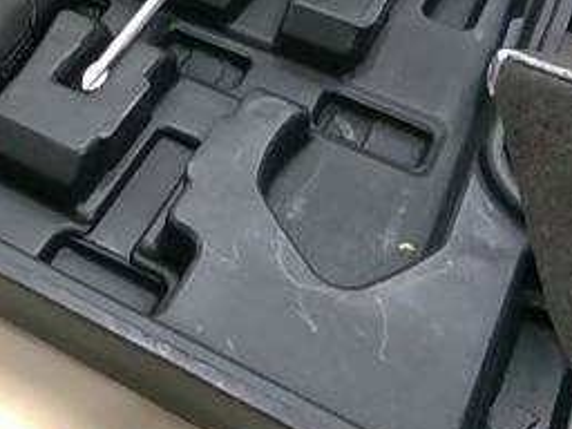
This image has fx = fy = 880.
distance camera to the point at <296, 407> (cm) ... 15.5
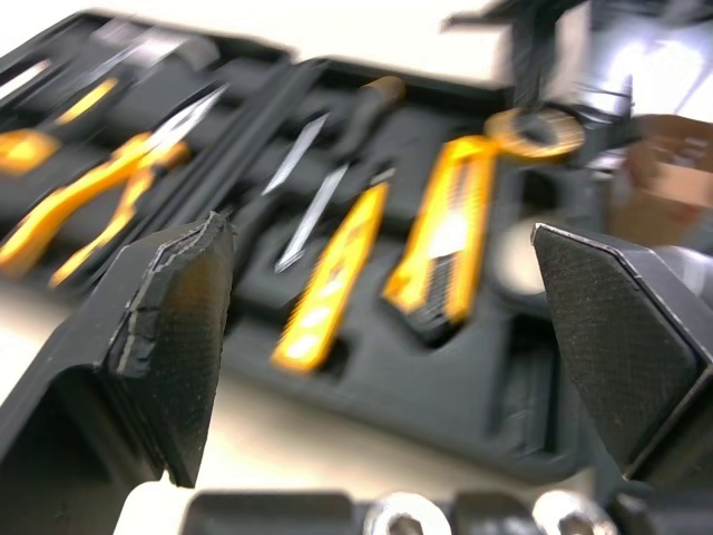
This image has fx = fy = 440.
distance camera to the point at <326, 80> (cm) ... 29.7
